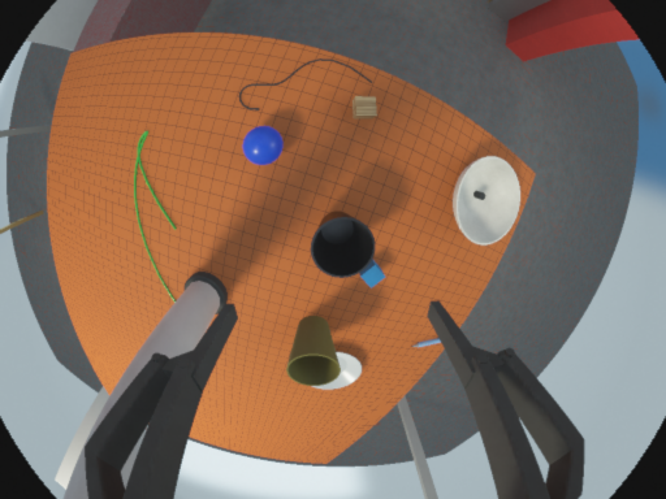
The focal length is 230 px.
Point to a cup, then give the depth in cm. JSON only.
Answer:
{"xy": [342, 246], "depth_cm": 37.2}

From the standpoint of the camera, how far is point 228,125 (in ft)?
0.975

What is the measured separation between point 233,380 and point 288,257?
401 mm

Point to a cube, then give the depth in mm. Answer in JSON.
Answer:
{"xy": [372, 274], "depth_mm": 375}

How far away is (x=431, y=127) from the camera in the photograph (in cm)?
31.8

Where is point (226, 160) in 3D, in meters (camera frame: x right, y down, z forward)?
(-0.166, -0.139, 0.318)

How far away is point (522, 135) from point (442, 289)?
5.109 ft

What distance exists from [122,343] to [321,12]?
172.7 cm

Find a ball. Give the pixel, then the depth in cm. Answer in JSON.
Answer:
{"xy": [263, 144], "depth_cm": 26.6}

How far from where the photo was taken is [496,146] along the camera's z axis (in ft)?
1.085

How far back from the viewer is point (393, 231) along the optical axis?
15.05 inches

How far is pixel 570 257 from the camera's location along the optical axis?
1.550 meters

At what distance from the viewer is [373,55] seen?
3.014 ft

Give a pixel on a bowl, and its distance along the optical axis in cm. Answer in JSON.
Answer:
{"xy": [497, 202], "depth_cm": 36.0}

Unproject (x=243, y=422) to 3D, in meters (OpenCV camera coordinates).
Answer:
(-0.313, 0.610, 0.611)

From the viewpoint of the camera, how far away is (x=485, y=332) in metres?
1.743

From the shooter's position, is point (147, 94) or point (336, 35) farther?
point (336, 35)

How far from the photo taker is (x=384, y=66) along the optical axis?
0.948 m

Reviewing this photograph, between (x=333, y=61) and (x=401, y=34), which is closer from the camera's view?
(x=333, y=61)

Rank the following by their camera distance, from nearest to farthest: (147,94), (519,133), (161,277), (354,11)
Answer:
(147,94), (161,277), (354,11), (519,133)

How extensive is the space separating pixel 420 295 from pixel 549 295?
2557 millimetres
